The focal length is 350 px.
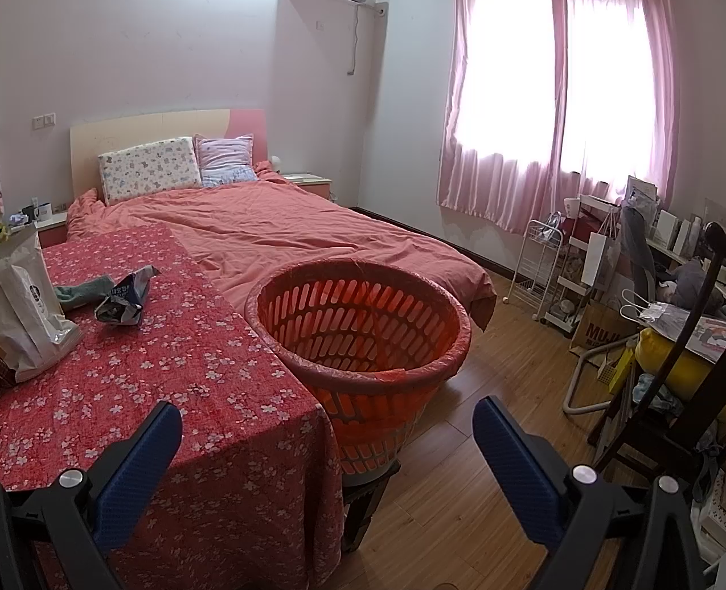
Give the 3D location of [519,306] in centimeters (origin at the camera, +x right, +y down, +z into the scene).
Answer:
(99.9, 6.9, 208.9)

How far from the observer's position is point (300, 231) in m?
1.451

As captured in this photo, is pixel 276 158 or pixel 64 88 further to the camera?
pixel 276 158

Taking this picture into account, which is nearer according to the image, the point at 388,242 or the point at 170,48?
the point at 388,242

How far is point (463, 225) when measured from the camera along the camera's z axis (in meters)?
2.697

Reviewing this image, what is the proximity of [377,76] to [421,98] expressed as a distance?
57.9 cm

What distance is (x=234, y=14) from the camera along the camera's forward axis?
6.160ft

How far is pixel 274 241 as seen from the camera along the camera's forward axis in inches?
50.83

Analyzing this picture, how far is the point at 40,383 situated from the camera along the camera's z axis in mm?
203

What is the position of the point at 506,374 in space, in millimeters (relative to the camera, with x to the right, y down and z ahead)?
(650, 349, 1458)

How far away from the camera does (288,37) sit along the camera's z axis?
2.256 m

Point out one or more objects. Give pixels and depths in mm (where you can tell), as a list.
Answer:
- wooden floor [489, 387]
- orange basket [386, 387]: 307 mm
- bed [284, 228]: 1481 mm

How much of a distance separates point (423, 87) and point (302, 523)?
3.084 meters

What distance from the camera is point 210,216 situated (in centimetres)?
155.8

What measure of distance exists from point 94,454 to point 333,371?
0.700 feet

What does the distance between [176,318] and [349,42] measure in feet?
10.771

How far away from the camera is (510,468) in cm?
8.2

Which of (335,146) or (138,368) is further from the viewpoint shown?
(335,146)
